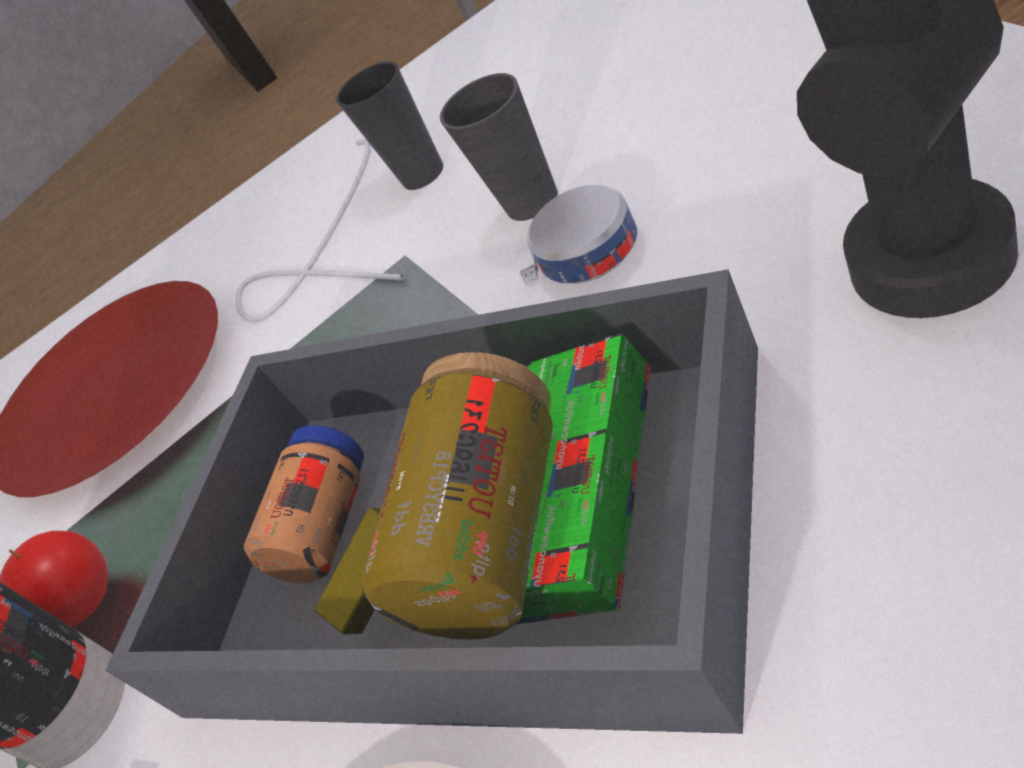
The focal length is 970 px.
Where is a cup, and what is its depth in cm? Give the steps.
Pixel: (391, 123)
Edges: (358, 72), (438, 175)
Size in the image = sqrt((438 - 358)**2 + (175 - 72)**2) = 130 px
Real size ~ 12.3 cm
Distance = focal length * real size / size in the image = 970 * 12.3 / 130 = 91.8 cm
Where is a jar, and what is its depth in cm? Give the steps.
Pixel: (462, 500)
Edges: (435, 635), (482, 353)
Size in the image = sqrt((482 - 435)**2 + (635 - 353)**2) = 286 px
Real size ~ 15.9 cm
Distance = focal length * real size / size in the image = 970 * 15.9 / 286 = 53.9 cm
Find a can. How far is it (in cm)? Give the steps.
Pixel: (582, 234)
Edges: (534, 258), (629, 211)
Size in the image = sqrt((629 - 534)**2 + (258 - 211)**2) = 106 px
Real size ~ 8.2 cm
Distance = focal length * real size / size in the image = 970 * 8.2 / 106 = 75.0 cm
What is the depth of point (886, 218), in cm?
58.0
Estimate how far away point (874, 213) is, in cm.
59.0
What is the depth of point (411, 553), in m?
0.483
